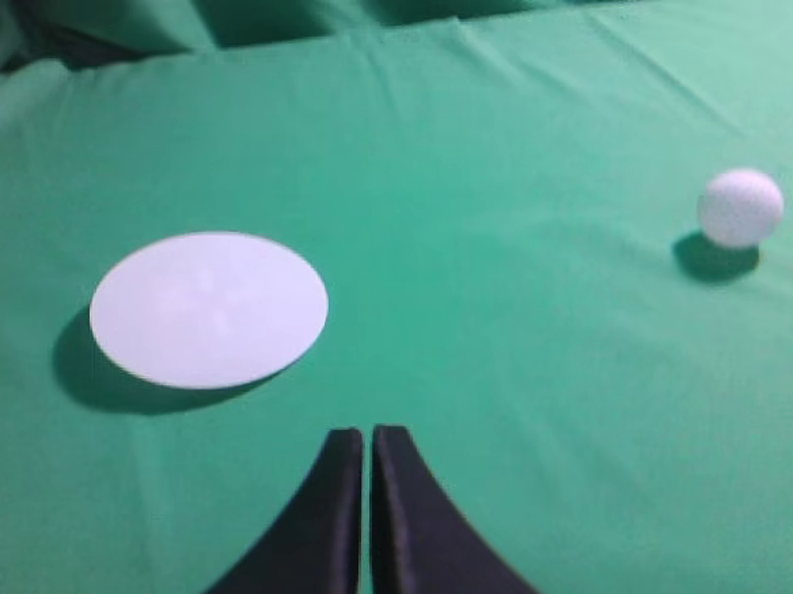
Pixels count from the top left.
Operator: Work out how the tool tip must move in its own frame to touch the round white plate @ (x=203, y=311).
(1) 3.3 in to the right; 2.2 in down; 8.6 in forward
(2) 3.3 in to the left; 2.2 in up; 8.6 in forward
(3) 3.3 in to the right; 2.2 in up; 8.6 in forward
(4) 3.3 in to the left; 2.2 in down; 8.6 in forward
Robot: 4
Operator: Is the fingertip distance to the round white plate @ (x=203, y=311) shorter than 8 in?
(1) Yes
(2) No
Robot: 2
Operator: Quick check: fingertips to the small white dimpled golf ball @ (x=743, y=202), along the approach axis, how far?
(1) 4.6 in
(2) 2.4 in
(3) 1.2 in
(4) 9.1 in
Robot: 4
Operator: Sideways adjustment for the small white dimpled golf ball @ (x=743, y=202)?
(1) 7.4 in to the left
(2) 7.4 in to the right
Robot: 2
